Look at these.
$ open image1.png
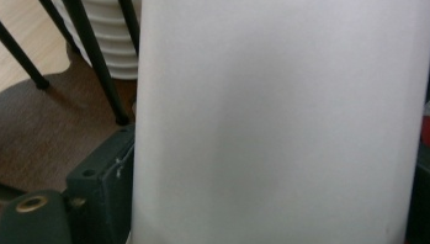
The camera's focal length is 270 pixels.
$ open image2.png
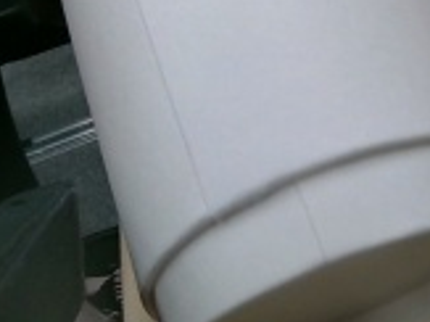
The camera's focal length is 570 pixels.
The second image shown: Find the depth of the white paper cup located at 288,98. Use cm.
7.5
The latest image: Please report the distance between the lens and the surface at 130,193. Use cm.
8.7
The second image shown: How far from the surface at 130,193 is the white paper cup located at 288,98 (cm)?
2.8
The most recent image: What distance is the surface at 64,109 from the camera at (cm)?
158.2
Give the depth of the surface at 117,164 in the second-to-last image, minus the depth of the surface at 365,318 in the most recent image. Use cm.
-2.5
